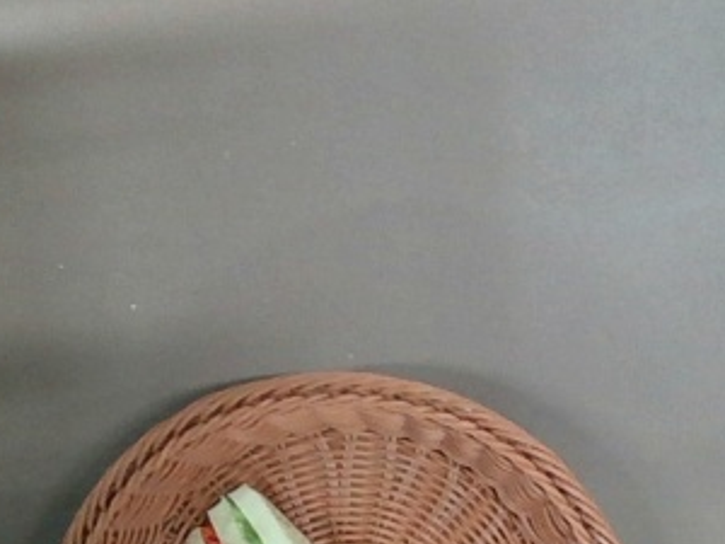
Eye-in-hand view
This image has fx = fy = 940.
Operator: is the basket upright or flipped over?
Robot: upright, open side up
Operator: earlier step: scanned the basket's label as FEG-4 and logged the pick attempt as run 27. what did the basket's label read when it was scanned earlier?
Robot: the basket's label read FEG-4.
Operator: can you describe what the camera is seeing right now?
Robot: a reddish-brown wicker basket sits at the bottom of the view, partly cut off by the edge. there's a pale green and white item with a bit of red inside it, also cut off. the rest is a plain grey surface with a few tiny light specks.
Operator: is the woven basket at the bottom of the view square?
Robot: no, the woven basket has a rounded rim.
Operator: Can you estimate how far the basket near column 547, row 530 is from the point at column 484, row 148 (centimeters)? A rough figure will do. Answer in JSON.
Robot: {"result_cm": 19}
Operator: Is the camera more than 30 cm away from the basket near column 547, row 530? Answer in JSON.
Robot: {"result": true}
